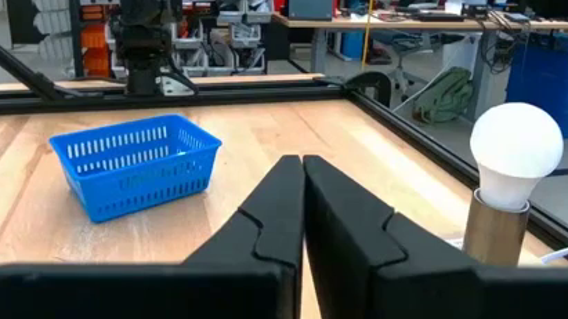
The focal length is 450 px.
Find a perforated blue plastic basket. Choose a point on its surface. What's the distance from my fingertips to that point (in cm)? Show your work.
Where the fingertips would meet: at (299, 171), depth ≈ 10.9 cm
Perforated blue plastic basket: at (123, 171), depth ≈ 42.1 cm
Forward = object depth − fingertip depth = 42.1 − 10.9 = 31.2 cm
Right of the fingertips ≈ -13.6 cm
Down from the fingertips ≈ 5.3 cm
Straight-line distance = √(forward² + right² + down²) = √(31.2² + (-13.6)² + 5.3²) = 34.4 cm
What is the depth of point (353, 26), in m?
2.257
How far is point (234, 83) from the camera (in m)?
0.836
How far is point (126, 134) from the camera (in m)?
0.522
